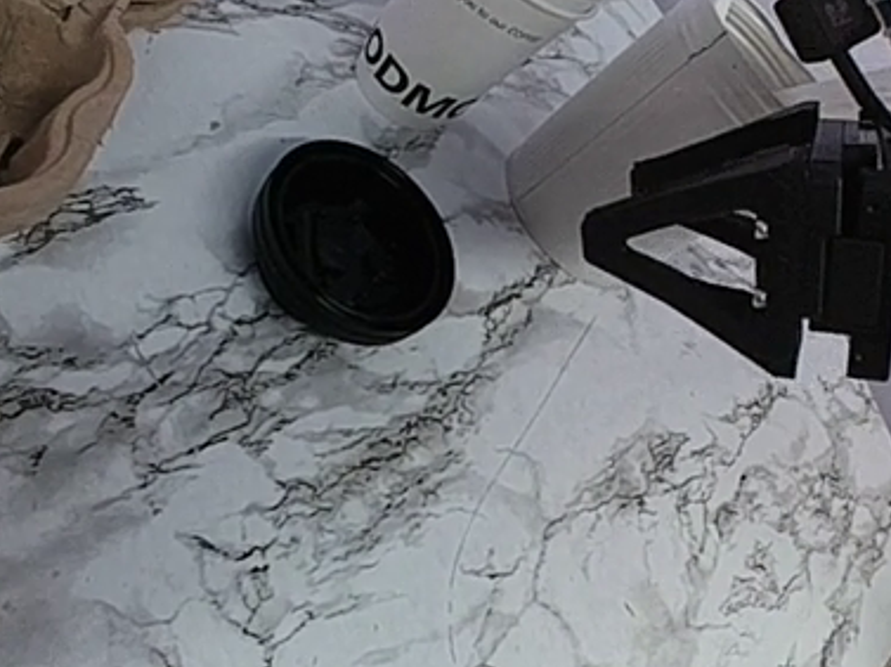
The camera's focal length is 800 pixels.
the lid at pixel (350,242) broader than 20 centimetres nope
